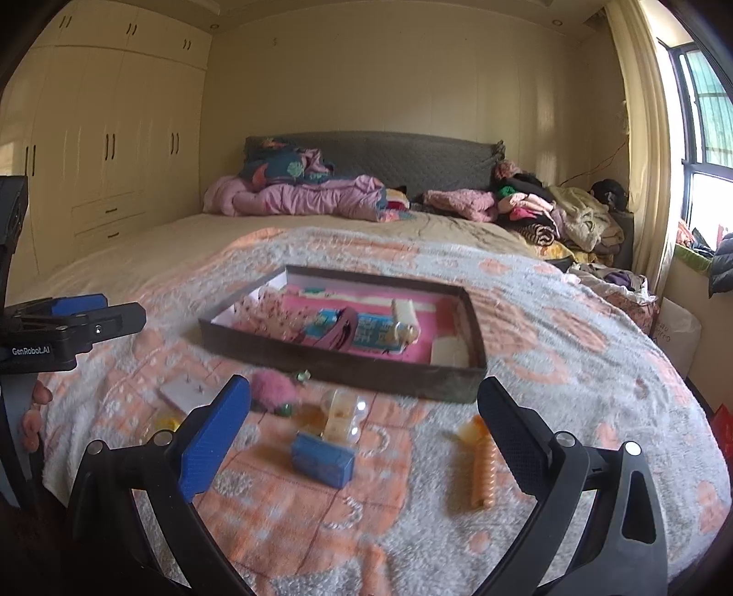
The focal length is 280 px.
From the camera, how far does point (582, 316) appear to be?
41.5 centimetres

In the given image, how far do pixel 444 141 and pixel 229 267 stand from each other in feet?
6.539

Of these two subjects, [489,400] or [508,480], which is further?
[508,480]

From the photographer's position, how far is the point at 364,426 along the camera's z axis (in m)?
0.216

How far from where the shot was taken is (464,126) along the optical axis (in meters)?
1.892

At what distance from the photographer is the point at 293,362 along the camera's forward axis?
10.13 inches

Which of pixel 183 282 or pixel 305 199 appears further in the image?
pixel 305 199

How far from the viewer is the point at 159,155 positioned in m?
1.833

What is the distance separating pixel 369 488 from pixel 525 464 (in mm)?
136

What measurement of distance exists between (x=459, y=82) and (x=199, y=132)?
2.622 meters

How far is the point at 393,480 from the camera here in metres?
0.171

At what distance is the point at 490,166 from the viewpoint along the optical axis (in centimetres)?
180.3

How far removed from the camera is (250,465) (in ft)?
0.553

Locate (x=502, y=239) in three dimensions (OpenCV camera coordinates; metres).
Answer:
(0.600, -0.269, 1.099)

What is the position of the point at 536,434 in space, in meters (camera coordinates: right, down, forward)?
(0.052, 0.040, 0.066)

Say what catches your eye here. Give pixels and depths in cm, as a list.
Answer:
- small blue box [322, 459]: 15.8 cm
- tray [366, 368]: 24.2 cm
- orange hair clip [481, 462]: 16.8 cm
- bed [138, 247]: 79.3 cm

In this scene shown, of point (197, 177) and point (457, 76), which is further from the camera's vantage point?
point (197, 177)

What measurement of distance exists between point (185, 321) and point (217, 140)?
2.834m
